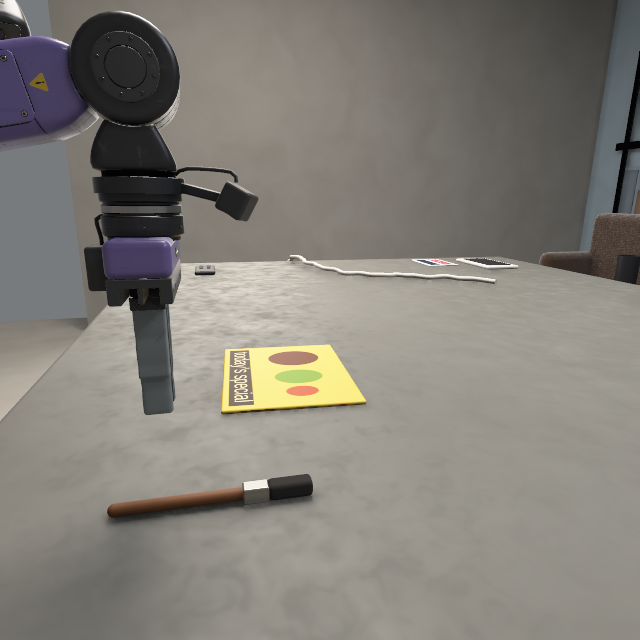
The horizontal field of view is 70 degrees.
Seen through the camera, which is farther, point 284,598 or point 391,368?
point 391,368

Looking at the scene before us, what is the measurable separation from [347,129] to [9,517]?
11.725 feet

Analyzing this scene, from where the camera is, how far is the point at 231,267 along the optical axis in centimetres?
187.7

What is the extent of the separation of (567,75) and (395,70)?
1.54 meters

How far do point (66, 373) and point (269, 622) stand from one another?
0.58 m

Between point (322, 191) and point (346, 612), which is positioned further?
point (322, 191)

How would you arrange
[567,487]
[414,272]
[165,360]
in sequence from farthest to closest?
[414,272], [567,487], [165,360]

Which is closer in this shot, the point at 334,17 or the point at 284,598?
the point at 284,598

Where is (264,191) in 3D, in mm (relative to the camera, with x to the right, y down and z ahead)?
(-425, -985, 3518)

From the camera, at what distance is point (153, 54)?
0.32 m

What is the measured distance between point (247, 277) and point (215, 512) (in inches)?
50.44

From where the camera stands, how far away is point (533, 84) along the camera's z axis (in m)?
3.80

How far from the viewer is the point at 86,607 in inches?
12.68

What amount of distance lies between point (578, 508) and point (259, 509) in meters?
0.30

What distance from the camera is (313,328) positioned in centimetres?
101.4

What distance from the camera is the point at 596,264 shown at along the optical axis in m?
2.74

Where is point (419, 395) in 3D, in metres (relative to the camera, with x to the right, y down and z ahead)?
(0.146, 0.111, 0.675)

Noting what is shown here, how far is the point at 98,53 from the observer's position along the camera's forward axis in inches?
12.21

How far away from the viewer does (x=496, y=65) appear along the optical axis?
3.69 metres

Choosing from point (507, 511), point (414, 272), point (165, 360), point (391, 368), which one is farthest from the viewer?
point (414, 272)

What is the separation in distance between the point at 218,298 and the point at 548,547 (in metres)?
1.07

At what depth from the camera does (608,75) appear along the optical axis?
3.91 meters

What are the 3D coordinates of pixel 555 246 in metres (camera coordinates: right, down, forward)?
(2.176, -0.679, 4.242)
